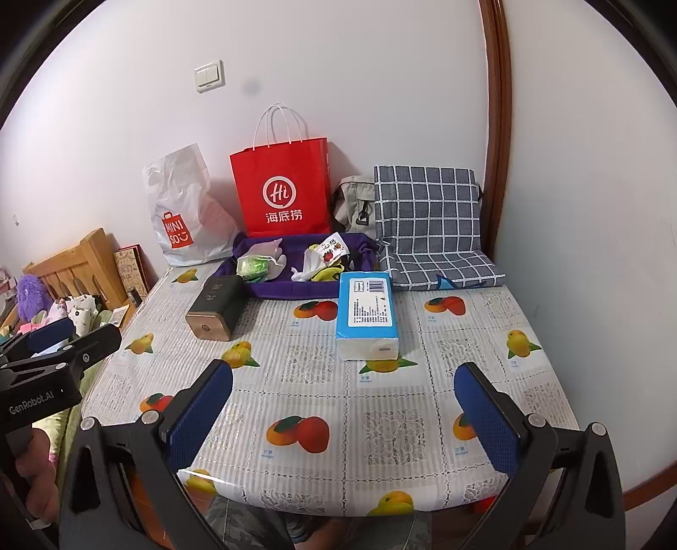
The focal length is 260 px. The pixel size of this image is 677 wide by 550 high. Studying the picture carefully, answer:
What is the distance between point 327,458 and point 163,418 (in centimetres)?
27.1

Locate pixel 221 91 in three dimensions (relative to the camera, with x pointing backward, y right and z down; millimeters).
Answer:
(-519, -346, -552)

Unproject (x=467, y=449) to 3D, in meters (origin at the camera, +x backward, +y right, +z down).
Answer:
(-0.259, 0.158, 0.207)

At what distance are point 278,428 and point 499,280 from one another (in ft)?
1.679

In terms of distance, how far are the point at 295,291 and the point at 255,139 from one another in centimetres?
46.3

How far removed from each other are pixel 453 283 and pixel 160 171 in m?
0.709

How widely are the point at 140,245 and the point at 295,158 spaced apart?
2.467 feet

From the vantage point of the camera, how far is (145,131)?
0.550 metres

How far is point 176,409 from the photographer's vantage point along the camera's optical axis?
0.224 feet

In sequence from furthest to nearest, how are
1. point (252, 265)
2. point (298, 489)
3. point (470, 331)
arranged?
point (252, 265)
point (470, 331)
point (298, 489)

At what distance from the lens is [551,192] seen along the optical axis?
43.1cm

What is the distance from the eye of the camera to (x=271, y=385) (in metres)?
0.359

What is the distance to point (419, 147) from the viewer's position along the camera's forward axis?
636mm

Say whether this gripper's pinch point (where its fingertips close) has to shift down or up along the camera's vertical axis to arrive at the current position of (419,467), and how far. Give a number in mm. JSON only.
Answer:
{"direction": "down", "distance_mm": 182}

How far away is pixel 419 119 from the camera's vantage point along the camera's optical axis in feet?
1.927

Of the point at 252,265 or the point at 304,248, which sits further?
the point at 304,248

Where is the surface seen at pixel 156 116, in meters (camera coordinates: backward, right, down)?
(-0.527, -0.592, -0.542)

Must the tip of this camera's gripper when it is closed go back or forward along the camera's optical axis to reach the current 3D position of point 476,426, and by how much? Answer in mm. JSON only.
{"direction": "back", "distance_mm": 47}

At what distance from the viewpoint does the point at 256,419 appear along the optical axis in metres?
0.316

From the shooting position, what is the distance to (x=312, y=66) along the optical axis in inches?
19.64

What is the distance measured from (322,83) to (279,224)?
1.326 ft

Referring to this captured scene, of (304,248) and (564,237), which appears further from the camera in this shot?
(304,248)

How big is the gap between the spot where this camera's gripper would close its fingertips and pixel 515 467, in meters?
0.094

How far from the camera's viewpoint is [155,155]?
60.6 cm

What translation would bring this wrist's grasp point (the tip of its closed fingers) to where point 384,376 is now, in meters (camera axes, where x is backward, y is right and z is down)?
(-0.234, 0.059, 0.094)

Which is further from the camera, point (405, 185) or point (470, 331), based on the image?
point (405, 185)

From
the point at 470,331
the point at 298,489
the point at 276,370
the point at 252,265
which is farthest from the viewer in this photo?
the point at 252,265
